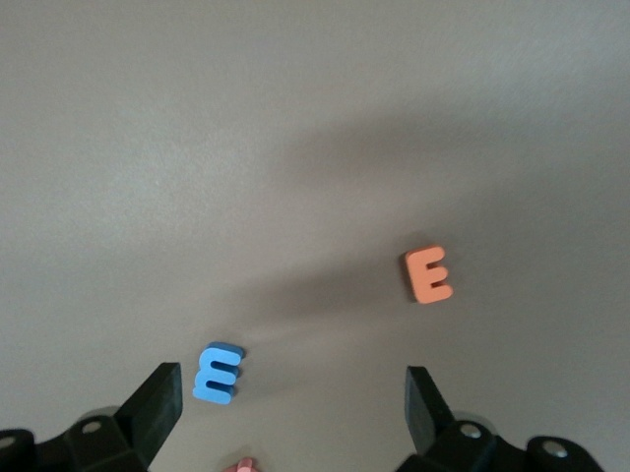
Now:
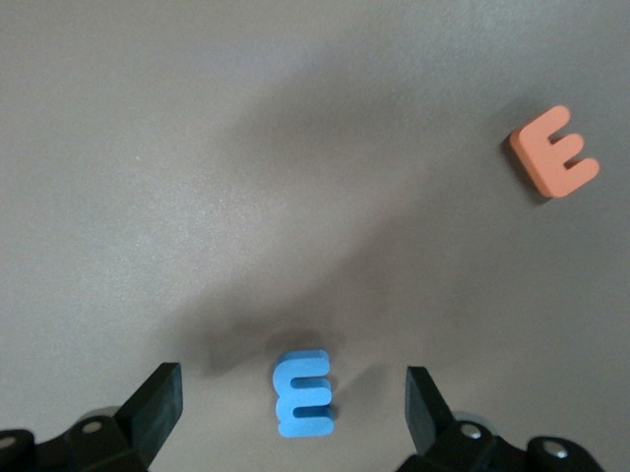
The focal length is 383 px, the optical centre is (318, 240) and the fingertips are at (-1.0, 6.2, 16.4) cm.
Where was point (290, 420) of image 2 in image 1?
[202, 387]
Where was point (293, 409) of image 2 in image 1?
[207, 381]
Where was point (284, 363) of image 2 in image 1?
[211, 349]
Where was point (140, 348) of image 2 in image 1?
[118, 308]
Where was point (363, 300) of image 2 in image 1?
[277, 324]
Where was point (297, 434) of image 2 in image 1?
[204, 398]
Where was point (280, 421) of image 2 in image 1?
[195, 386]
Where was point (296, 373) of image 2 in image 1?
[217, 358]
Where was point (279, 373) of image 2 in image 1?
[205, 354]
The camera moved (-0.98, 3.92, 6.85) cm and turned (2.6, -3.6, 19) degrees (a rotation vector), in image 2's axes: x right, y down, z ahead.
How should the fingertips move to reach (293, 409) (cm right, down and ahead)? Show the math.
In image 1: (207, 381)
Lens distortion: small
Corrected for the turn = (207, 381) rotated by (-2.6, 3.6, -19) degrees = (285, 424)
Parallax in y = 424 − 409 = 15 px
Pixels from centre = 424 − 240 = 184 px
Depth = (focal length × move down − pixels from centre × move ahead) ÷ parallax = (383 × 3.92 − 184 × 6.85) ÷ 15 = (1501.36 − 1260.4) ÷ 15 = 240.96 ÷ 15 = 16.1 cm
Right of the camera = (x − centre x) × depth ÷ focal length = (293 − 318) × 16.1 ÷ 383 = -1.1 cm
Down from the camera = (y − centre y) × depth ÷ focal length = (409 − 240) × 16.1 ÷ 383 = 7.1 cm
Offset = (right, down, depth) − fingertips = (-1.1, 7.1, 16.1) − (-1.0, 6.2, 16.4) = (-0.1, 0.9, -0.3) cm
Between the fingers? yes
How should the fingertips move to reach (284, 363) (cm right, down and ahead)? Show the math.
In image 1: (211, 349)
Lens distortion: small
Corrected for the turn = (211, 349) rotated by (-2.6, 3.6, -19) degrees = (279, 392)
Parallax in y = 392 − 363 = 29 px
Pixels from centre = 392 − 240 = 152 px
Depth = (focal length × move down − pixels from centre × move ahead) ÷ parallax = (383 × 3.92 − 152 × 6.85) ÷ 29 = (1501.36 − 1041.2) ÷ 29 = 460.16 ÷ 29 = 15.9 cm
Right of the camera = (x − centre x) × depth ÷ focal length = (284 − 318) × 15.9 ÷ 383 = -1.4 cm
Down from the camera = (y − centre y) × depth ÷ focal length = (363 − 240) × 15.9 ÷ 383 = 5.1 cm
Offset = (right, down, depth) − fingertips = (-1.4, 5.1, 15.9) − (-1.0, 6.2, 16.4) = (-0.4, -1.1, -0.5) cm
Between the fingers? maybe
